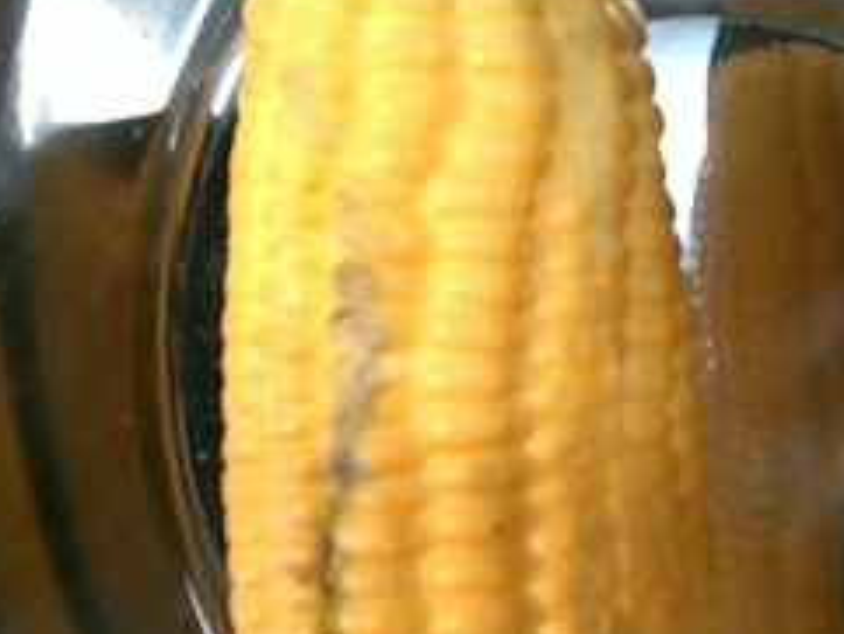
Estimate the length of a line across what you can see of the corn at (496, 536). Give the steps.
Actual size ≈ 4.4 cm
Opposite edges: (227, 554), (706, 523)
Size in the image = √((706 - 227)² + (554 - 523)²) = 480 px
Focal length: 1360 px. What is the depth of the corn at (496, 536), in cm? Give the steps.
Distance from the camera = focal length · actual size / size in the image = 1360 · 4.4 / 480 = 12.5 cm
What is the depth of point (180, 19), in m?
0.183
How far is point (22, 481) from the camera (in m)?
0.205
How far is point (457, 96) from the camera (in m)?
0.115
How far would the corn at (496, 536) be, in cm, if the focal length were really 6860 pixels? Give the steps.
Distance from the camera = focal length · actual size / size in the image = 6860 · 4.4 / 480 = 62.9 cm
